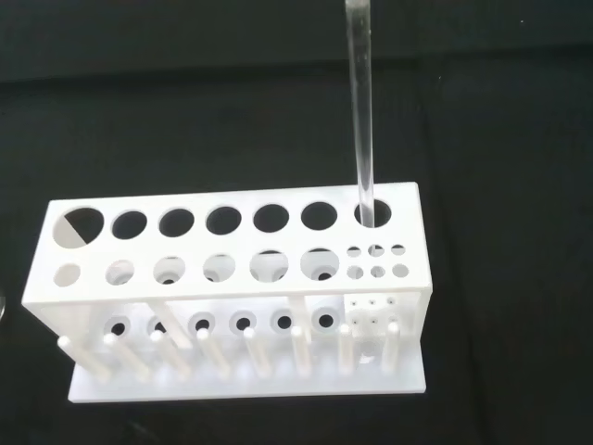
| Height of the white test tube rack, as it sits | 87mm. |
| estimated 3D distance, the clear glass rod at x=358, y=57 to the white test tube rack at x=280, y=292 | 144mm. |
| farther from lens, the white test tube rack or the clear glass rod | The white test tube rack. |
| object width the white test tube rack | 131mm. |
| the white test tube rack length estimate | 225mm. |
